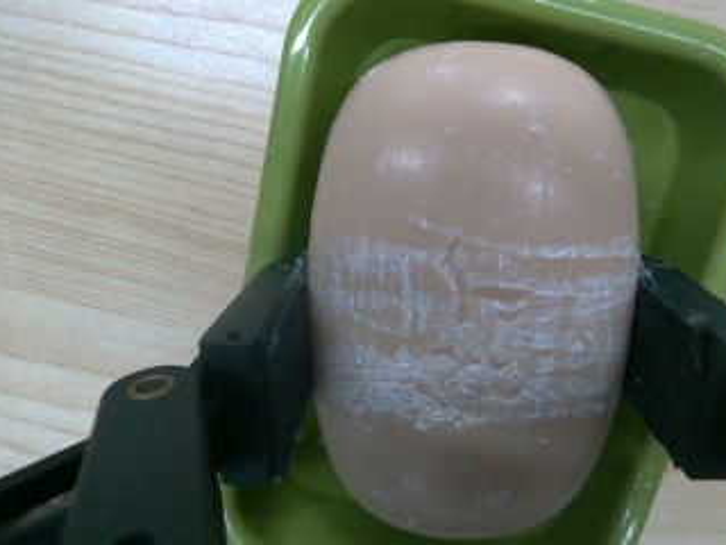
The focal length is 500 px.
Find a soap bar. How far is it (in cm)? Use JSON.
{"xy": [473, 244], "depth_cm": 6.2}
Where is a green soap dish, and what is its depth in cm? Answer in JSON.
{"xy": [684, 78], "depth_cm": 9.6}
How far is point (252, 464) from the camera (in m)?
0.07
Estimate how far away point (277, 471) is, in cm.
6.7
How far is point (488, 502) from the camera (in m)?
0.07
